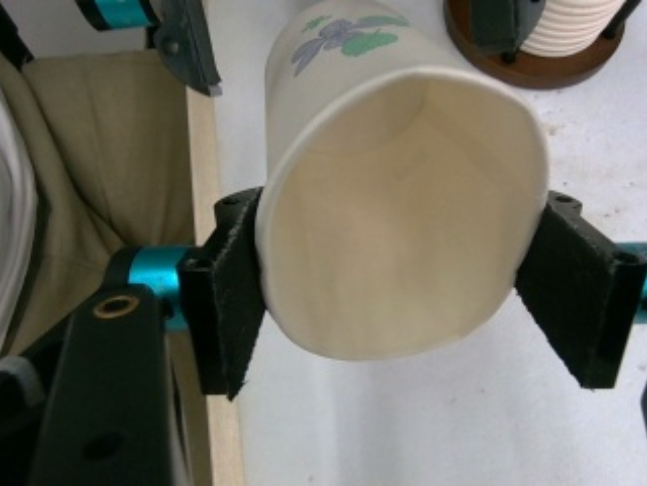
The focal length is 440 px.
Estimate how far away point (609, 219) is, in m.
0.233
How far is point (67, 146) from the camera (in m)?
0.327
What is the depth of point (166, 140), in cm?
34.7
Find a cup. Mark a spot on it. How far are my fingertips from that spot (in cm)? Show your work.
Where the fingertips would meet: at (392, 268), depth ≈ 11.2 cm
Cup: at (403, 199), depth ≈ 12.2 cm
Forward = object depth - fingertip depth = 12.2 - 11.2 = 1.0 cm
Right of the fingertips ≈ 0.4 cm
Down from the fingertips ≈ -1.8 cm
Straight-line distance = √(forward² + right² + down²) = √(1.0² + 0.4² + (-1.8)²) = 2.1 cm
